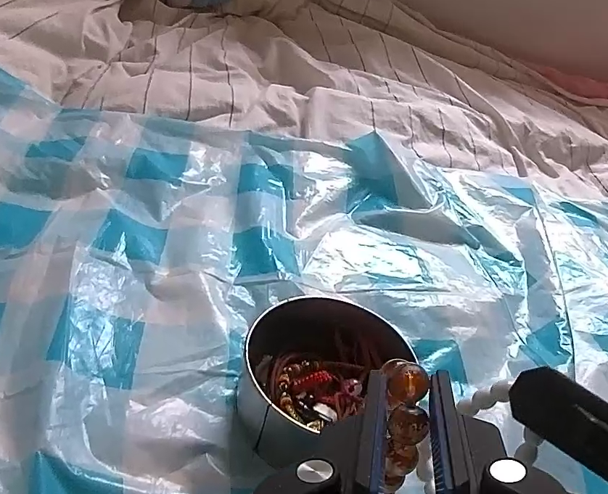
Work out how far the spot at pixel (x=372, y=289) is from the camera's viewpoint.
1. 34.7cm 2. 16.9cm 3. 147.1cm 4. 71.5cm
1
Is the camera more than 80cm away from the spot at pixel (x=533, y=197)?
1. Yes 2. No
2
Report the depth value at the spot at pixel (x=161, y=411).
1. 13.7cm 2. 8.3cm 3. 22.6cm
3
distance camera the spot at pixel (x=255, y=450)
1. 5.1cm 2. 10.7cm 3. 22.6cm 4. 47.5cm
3
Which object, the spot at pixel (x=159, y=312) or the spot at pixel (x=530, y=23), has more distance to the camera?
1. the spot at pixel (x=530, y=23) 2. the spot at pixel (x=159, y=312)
1
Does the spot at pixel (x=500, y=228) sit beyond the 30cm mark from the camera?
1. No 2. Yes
2
